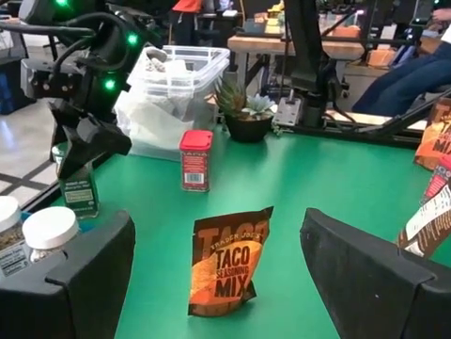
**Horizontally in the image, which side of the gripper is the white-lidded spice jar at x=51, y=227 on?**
Left

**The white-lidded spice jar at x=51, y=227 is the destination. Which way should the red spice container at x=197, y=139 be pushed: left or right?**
Left

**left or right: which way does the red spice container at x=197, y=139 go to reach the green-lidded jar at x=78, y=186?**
Left

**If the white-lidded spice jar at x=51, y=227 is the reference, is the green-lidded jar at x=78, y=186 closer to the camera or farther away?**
Farther

